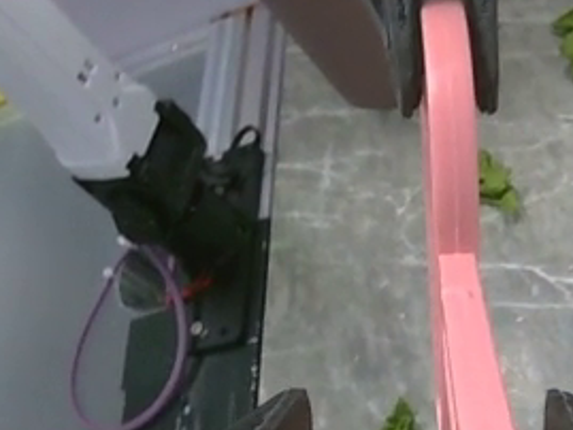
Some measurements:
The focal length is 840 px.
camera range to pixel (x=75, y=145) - 0.592 m
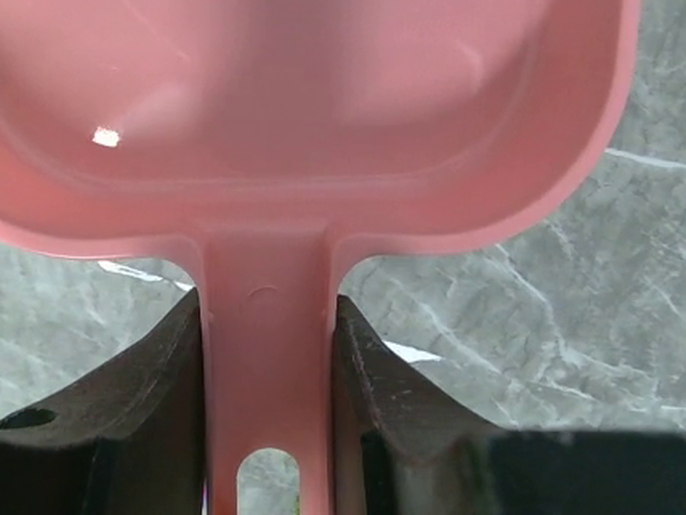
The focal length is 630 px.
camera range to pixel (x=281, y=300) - 0.118 m
